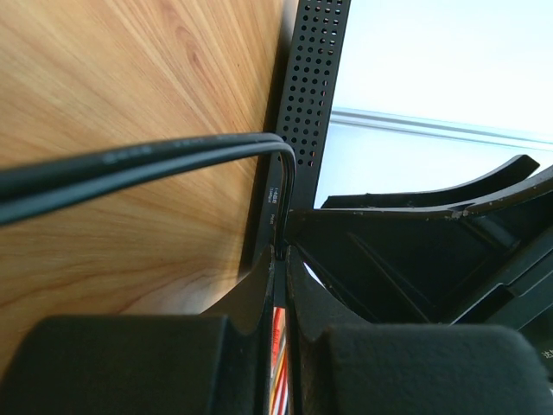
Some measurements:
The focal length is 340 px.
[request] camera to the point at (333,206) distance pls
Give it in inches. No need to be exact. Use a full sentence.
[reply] Along the camera's viewing axis, the point at (333,206) is 9 in out.
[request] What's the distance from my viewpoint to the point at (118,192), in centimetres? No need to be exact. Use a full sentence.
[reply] The camera sees the point at (118,192) at a depth of 7 cm.
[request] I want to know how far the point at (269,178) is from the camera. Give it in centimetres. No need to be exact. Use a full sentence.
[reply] The depth of the point at (269,178) is 18 cm.
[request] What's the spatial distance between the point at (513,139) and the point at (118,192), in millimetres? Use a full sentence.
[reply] The vector from the point at (513,139) to the point at (118,192) has a length of 833 mm.
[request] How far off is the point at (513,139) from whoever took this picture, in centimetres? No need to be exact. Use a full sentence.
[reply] The point at (513,139) lies at roughly 70 cm from the camera.
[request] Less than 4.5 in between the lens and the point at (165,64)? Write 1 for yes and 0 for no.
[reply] 1
